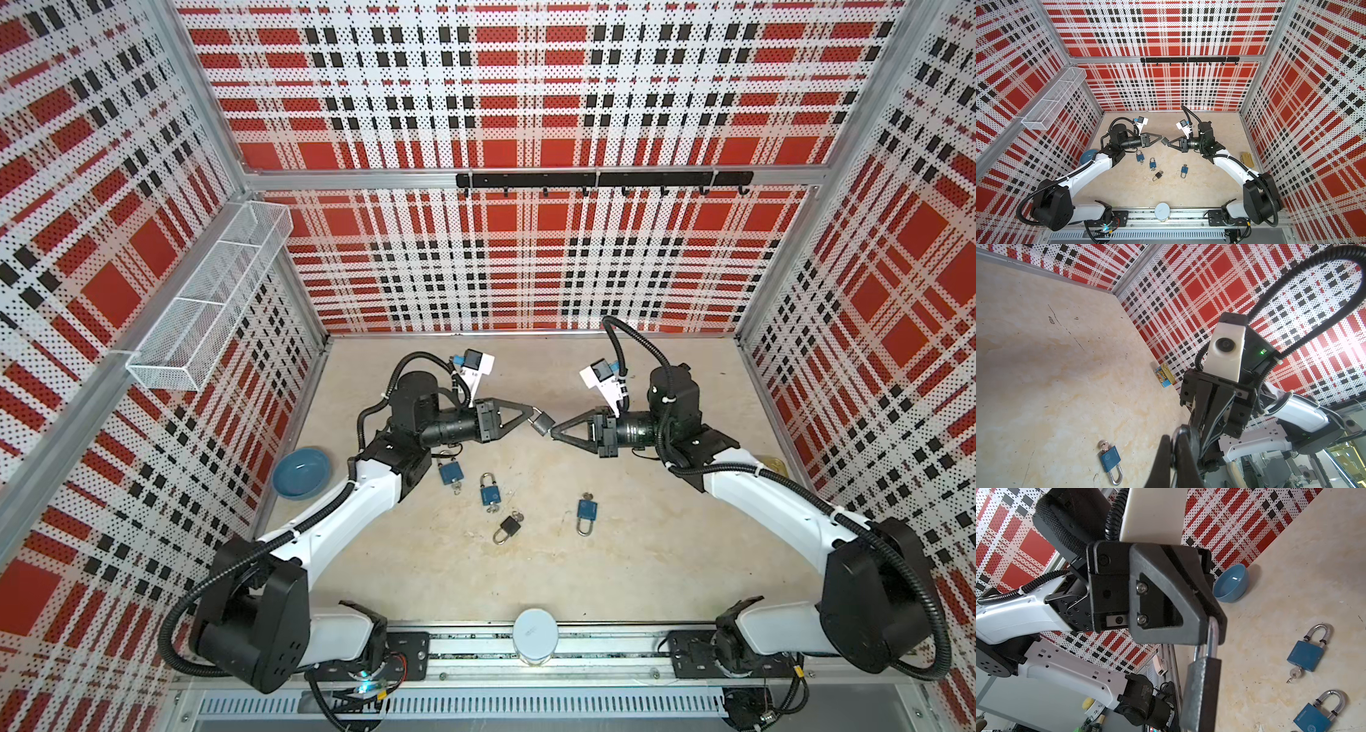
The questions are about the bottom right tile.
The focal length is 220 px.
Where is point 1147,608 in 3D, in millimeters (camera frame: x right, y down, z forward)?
(-16, -1, 154)

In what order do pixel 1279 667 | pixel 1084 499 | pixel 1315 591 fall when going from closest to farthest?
pixel 1084 499, pixel 1279 667, pixel 1315 591

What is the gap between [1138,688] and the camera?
46.6cm

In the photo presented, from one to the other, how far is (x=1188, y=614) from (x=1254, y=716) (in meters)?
0.331

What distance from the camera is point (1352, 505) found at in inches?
18.09

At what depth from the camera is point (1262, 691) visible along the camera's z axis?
373 millimetres

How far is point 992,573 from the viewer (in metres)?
0.674

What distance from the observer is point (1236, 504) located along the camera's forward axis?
2.111 ft

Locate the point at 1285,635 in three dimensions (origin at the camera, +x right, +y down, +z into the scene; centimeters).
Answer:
(22.4, 4.7, 40.4)

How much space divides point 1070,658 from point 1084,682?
2.16 inches

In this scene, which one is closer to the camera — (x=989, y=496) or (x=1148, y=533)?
(x=1148, y=533)

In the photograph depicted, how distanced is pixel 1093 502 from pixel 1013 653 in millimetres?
326

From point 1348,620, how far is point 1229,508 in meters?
0.449

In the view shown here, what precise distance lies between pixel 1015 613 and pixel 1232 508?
23.21 inches

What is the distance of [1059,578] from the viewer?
0.312m

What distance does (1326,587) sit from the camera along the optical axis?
15.56 inches

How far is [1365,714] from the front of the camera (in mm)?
243

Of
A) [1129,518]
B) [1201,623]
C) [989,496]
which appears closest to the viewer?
[1201,623]

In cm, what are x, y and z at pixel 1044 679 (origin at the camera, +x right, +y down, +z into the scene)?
(-23.8, 12.5, 42.3)

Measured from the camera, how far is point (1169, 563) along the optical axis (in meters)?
0.138

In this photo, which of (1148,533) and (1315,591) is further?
(1315,591)

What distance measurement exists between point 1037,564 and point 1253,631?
2.062 ft

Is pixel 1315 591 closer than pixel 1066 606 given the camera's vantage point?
No
